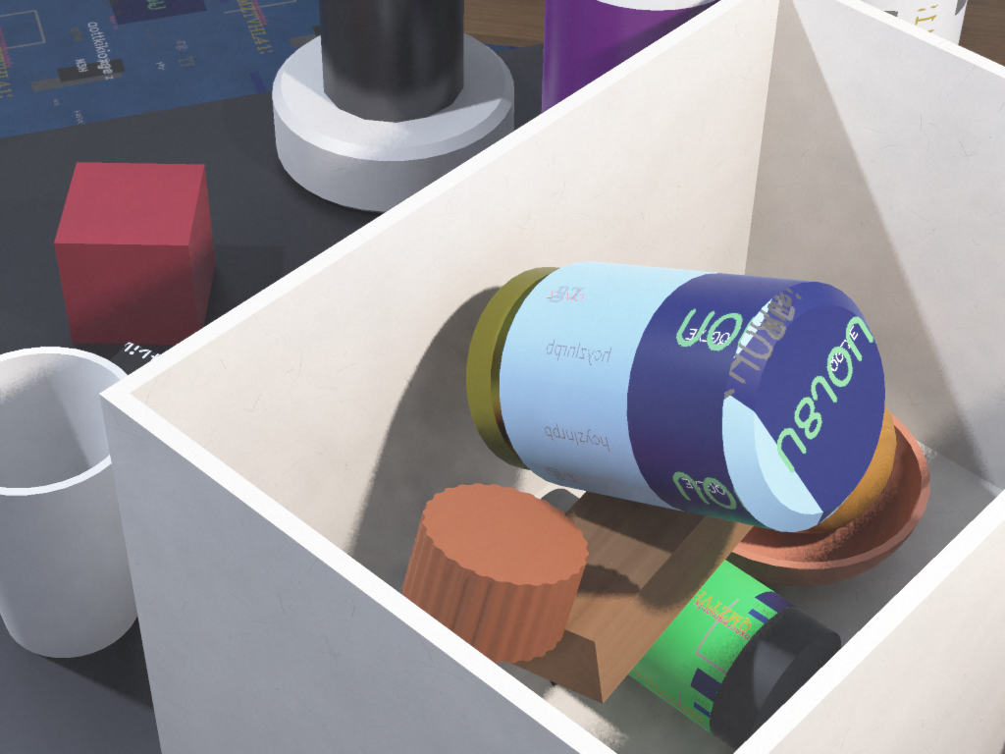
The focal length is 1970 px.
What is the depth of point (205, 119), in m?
0.903
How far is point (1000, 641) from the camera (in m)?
0.552
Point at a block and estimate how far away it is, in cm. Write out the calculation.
Pixel: (135, 252)
Edges: (132, 342), (136, 163)
Apparent size = √((136 − 132)² + (342 − 163)²) = 179 px
True size ≈ 7.2 cm
Distance = focal length × true size / apparent size = 1970 × 7.2 / 179 = 79.2 cm
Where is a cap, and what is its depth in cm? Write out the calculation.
Pixel: (497, 569)
Edges: (413, 546), (574, 598)
Apparent size = √((574 − 413)² + (598 − 546)²) = 169 px
True size ≈ 4.8 cm
Distance = focal length × true size / apparent size = 1970 × 4.8 / 169 = 56.0 cm
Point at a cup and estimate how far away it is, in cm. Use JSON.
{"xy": [65, 521], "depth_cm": 61.8}
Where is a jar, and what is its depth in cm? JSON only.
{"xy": [681, 389], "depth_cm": 53.8}
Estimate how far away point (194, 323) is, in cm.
78.3
